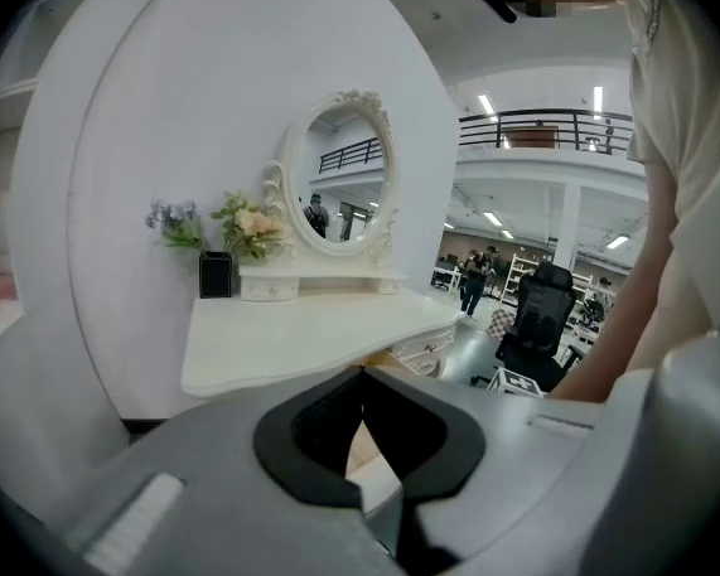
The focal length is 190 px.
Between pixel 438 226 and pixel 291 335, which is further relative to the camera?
pixel 438 226

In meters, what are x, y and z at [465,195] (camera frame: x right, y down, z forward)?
(2.568, -2.198, 3.926)

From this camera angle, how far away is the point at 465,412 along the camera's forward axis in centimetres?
5.4

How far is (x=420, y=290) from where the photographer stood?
135.9 cm

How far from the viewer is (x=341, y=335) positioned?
0.475 m

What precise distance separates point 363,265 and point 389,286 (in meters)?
0.161

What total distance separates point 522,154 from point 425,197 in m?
2.671

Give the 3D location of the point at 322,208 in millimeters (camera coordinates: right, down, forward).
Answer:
(-156, -324, 729)

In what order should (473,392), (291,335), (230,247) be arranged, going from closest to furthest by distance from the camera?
(473,392)
(291,335)
(230,247)

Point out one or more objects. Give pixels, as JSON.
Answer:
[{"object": "oval mirror", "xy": [342, 174]}]

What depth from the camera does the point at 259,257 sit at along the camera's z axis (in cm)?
55.0

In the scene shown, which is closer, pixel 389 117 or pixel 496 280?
pixel 389 117

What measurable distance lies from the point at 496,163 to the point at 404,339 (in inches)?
137.33

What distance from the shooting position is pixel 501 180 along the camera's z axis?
8.108ft

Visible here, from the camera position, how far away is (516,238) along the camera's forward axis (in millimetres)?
4691

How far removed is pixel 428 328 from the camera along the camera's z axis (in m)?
0.621

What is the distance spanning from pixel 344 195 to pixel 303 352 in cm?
67.6

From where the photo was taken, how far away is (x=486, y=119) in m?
2.339
